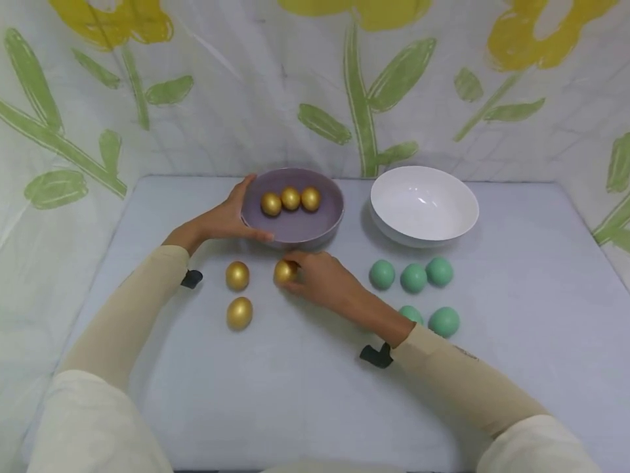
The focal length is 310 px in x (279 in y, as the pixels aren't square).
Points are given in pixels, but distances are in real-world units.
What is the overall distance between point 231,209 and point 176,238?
0.112 meters

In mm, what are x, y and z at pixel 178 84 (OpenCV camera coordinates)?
(-228, -281, 509)

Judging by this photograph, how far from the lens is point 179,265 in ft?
1.511

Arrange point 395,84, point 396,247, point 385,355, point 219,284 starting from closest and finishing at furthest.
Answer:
point 385,355
point 395,84
point 219,284
point 396,247

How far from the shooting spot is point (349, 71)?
0.493m

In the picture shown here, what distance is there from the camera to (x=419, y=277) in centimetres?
56.7

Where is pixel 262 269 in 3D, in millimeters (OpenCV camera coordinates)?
(-100, 70, 592)

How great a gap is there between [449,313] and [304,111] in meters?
0.468

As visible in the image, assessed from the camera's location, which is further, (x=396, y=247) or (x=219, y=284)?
(x=396, y=247)

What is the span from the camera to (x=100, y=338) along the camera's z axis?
36.3 centimetres

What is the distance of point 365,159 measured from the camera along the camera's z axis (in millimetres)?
672

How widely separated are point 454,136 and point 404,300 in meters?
0.366

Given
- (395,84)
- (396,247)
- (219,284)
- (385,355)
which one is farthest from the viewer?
(396,247)

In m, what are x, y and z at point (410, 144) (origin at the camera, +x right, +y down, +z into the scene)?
(0.189, -0.203, 0.624)

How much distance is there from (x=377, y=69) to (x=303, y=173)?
0.803 feet

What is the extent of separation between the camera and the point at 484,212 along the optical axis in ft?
2.207

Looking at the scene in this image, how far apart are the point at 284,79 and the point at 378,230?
0.353 metres

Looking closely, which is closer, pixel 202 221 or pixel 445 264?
pixel 202 221

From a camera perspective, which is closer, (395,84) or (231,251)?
(395,84)

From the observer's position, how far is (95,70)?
471 millimetres

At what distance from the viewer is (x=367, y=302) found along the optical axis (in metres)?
0.441

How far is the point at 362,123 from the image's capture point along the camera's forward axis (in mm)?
588

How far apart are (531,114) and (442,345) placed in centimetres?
48.9
